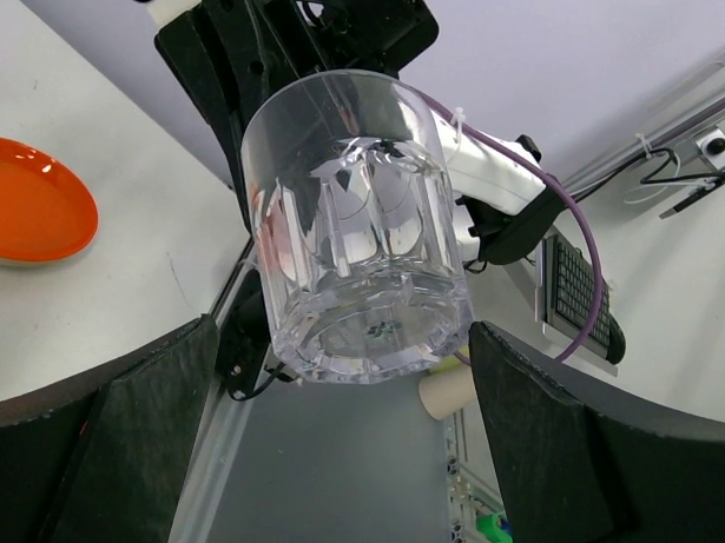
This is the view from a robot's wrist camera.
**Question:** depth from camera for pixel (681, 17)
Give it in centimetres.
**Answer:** approximately 64.8 cm

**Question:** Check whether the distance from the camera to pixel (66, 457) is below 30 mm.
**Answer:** nope

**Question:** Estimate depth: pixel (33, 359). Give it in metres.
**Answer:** approximately 0.410 m

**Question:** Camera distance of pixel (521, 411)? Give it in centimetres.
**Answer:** approximately 10.1 cm

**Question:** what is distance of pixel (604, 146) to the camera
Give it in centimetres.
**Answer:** approximately 75.8 cm

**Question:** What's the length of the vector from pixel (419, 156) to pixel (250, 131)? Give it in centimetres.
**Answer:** approximately 6.6 cm

